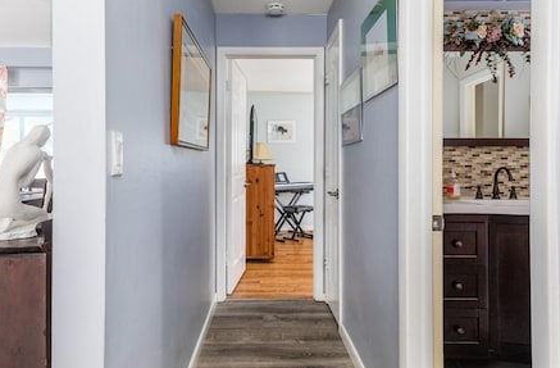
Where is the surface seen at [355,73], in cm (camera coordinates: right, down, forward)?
(43, -63, 231)

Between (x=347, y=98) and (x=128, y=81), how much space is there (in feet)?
5.38

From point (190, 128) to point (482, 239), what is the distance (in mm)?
1590

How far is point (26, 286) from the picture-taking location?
951 millimetres

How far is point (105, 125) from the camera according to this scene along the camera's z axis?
3.10ft

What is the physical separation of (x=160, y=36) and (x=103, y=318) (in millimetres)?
1040

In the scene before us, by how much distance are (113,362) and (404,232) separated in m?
1.04

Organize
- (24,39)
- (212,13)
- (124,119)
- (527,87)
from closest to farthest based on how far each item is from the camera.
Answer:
(124,119)
(527,87)
(212,13)
(24,39)

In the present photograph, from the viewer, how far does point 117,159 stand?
3.33ft

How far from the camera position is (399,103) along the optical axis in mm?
1549

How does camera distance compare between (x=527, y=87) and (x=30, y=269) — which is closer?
(x=30, y=269)

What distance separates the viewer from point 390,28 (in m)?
1.64

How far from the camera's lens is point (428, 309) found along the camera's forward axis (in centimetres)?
150

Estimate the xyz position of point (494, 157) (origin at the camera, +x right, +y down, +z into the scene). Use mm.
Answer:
(1356, -177, 2661)

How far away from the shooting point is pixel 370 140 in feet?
6.62

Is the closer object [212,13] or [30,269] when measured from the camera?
[30,269]

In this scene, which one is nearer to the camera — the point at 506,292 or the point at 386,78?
the point at 386,78

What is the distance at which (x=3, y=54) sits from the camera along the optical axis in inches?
172

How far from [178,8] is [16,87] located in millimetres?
3610

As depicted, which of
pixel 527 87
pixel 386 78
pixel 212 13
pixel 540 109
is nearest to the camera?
pixel 540 109

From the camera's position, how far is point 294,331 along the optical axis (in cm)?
283

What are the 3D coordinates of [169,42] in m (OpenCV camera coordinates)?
(-0.46, -0.59, 1.66)

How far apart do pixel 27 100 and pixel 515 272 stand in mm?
4882
